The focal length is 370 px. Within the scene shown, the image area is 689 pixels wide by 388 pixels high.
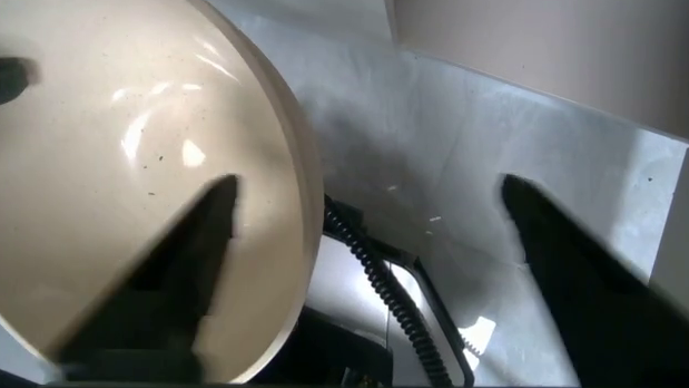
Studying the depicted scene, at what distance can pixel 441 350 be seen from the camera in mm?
394

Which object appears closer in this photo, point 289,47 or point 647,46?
point 647,46

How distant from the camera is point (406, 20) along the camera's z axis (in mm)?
483

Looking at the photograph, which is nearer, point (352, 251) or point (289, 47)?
point (352, 251)

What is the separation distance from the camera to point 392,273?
0.399 metres

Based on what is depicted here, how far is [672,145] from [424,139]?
1.216 ft

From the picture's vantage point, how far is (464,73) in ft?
1.944

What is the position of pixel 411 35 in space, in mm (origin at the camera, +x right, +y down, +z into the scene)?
(90, -213, 486)

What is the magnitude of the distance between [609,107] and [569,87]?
55 millimetres

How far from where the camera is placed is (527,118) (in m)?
0.583

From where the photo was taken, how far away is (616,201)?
1.868ft

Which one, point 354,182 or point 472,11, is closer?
point 472,11

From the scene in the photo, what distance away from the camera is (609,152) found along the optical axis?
0.565m

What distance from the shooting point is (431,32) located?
0.481 meters

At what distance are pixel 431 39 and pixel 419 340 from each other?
37.5 centimetres

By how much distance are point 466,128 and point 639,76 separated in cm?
22.7

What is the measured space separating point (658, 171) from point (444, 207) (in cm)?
32.4

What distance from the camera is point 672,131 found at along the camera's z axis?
0.444m

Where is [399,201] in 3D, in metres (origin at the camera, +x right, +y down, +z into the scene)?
(0.096, 0.012, 0.634)

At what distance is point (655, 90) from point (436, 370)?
424 millimetres

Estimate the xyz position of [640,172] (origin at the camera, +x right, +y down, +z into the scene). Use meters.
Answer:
(0.460, -0.034, 0.559)
